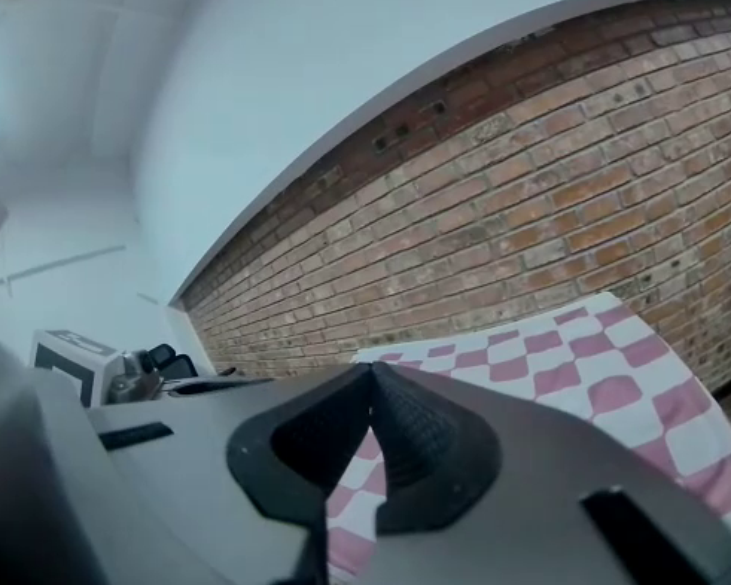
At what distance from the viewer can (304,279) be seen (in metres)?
0.901

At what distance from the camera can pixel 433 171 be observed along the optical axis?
52.6 cm

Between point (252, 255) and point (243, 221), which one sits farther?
point (252, 255)

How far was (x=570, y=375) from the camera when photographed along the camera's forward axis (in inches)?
12.22

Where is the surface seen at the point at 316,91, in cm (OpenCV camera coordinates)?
(-14.2, -53.1, 45.5)

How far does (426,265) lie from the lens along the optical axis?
636mm

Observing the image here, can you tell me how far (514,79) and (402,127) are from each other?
32.6 cm

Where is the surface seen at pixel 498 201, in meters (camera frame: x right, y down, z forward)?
(0.334, -0.219, 0.480)

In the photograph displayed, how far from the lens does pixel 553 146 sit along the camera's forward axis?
1.192 ft

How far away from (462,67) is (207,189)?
3.572ft

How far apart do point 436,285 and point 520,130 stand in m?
0.473

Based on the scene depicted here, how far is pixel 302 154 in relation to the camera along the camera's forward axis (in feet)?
1.806

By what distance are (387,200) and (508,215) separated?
0.336 meters

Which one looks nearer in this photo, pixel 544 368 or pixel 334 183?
pixel 544 368

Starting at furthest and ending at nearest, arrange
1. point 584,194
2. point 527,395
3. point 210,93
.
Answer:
point 210,93 → point 584,194 → point 527,395

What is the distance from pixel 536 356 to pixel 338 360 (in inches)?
29.85

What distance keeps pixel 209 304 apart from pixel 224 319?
21.1 centimetres

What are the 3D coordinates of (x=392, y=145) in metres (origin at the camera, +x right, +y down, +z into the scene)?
(0.074, -0.415, 0.549)

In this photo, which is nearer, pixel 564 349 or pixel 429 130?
pixel 564 349

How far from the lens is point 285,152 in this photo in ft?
1.877

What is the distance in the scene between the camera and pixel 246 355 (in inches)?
57.15

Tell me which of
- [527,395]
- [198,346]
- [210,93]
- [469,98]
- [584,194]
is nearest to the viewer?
[527,395]

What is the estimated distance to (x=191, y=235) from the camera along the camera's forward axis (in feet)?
3.475
